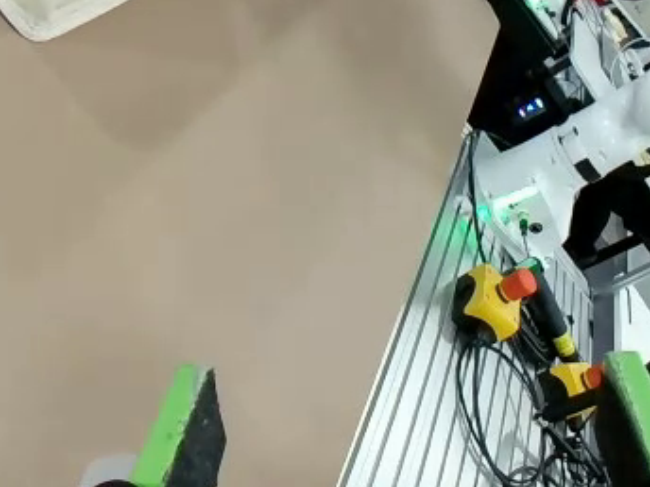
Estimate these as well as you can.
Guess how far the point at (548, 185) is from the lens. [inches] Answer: 40.5 inches
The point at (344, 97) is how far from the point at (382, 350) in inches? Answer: 9.6 inches
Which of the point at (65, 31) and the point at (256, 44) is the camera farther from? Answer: The point at (256, 44)
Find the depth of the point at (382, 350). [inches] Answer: 19.8 inches
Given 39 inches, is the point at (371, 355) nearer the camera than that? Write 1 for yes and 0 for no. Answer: 1
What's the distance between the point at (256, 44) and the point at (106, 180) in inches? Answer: 8.7 inches
